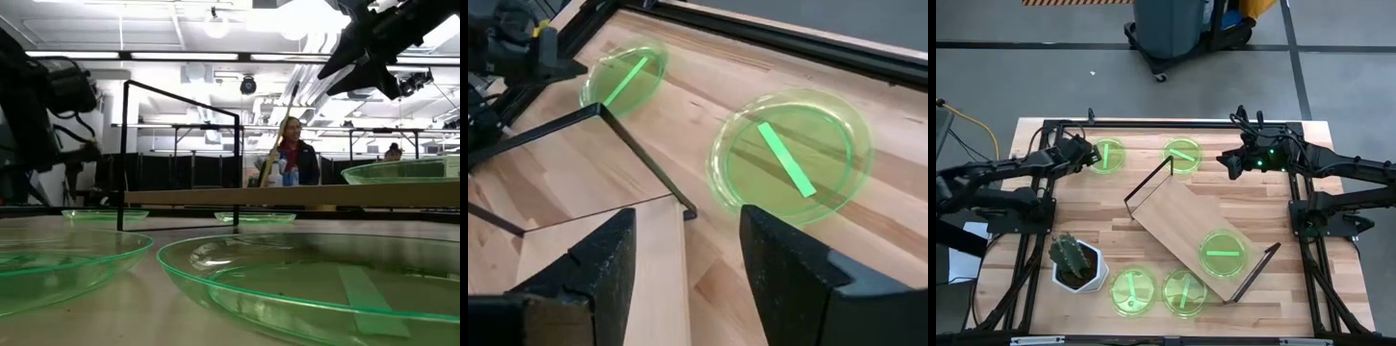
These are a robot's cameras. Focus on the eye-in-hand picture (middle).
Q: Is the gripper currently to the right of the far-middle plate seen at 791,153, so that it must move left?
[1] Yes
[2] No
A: 2
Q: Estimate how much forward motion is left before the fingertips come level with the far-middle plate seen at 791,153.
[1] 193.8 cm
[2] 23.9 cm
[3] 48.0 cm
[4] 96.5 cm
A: 2
